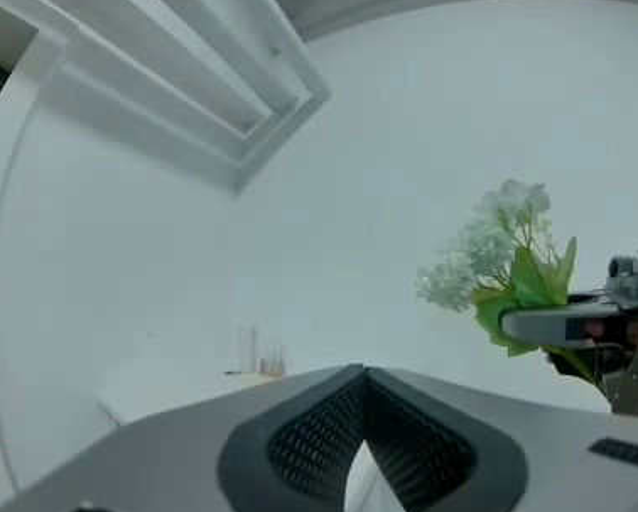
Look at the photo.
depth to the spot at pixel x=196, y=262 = 41 inches
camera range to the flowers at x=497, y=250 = 7 inches
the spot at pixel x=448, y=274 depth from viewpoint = 8 inches
